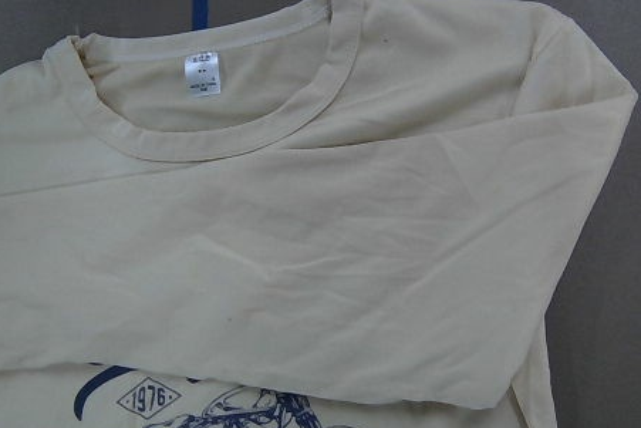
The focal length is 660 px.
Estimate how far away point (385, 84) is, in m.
0.364
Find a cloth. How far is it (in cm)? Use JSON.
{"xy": [225, 316], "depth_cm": 36.2}
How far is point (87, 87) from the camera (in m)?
0.400
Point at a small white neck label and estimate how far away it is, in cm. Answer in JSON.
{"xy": [202, 66], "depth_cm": 39.1}
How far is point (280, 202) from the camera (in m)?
0.367
